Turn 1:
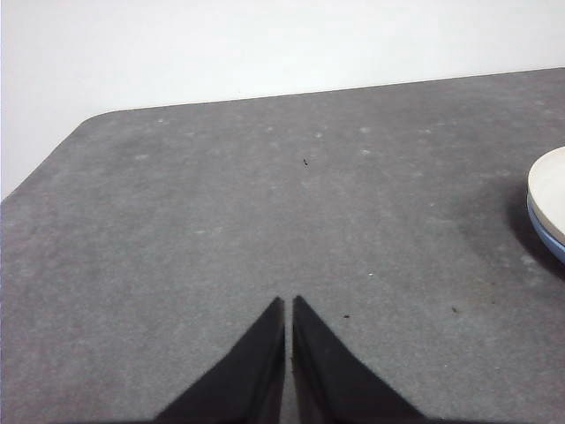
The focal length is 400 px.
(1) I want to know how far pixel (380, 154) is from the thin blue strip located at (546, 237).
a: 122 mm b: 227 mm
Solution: b: 227 mm
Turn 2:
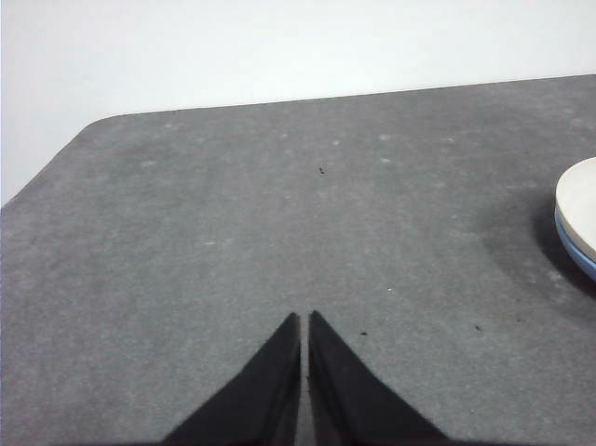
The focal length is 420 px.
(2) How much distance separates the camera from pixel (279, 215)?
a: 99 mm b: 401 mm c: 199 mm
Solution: b: 401 mm
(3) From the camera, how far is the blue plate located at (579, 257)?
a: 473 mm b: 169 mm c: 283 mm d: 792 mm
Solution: c: 283 mm
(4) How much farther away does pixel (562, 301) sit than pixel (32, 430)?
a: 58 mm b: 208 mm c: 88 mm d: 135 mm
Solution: a: 58 mm
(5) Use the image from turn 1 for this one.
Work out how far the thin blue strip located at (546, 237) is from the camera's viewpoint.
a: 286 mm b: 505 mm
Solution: a: 286 mm
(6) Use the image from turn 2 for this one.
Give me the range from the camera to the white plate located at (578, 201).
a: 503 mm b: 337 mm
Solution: b: 337 mm
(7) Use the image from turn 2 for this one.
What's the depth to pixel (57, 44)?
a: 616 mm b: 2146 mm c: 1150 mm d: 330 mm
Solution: a: 616 mm
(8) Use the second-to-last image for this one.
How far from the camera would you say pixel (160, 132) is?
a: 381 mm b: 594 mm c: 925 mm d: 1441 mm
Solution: b: 594 mm
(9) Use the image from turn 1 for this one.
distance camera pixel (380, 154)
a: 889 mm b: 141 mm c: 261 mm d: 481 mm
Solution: d: 481 mm
